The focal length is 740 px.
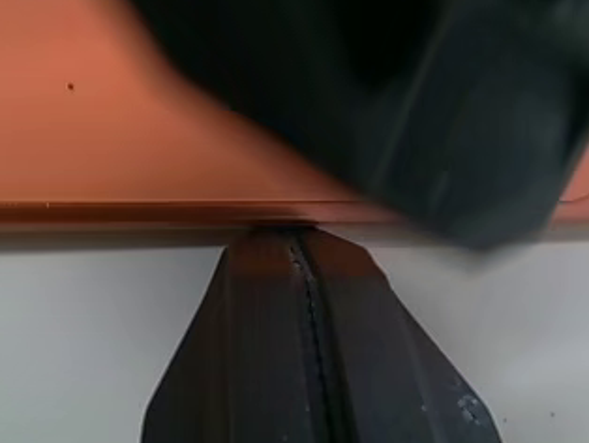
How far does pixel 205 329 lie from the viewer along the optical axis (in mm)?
70

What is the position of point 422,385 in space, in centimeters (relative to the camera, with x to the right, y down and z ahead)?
(1.1, 1.4, 6.6)

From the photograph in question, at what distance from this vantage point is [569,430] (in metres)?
0.123

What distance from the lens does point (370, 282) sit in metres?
0.076

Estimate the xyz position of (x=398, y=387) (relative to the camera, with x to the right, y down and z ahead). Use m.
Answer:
(0.009, 0.014, 0.065)

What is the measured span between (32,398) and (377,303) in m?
0.049

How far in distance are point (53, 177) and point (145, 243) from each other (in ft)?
0.063

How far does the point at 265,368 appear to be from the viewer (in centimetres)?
6.5

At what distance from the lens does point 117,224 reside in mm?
84

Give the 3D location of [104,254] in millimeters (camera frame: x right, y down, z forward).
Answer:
(-25, 4, 96)

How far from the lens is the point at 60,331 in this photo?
0.095 m

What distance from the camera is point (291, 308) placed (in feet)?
0.236

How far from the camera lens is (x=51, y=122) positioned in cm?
7.8

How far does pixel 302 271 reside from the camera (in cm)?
7.7
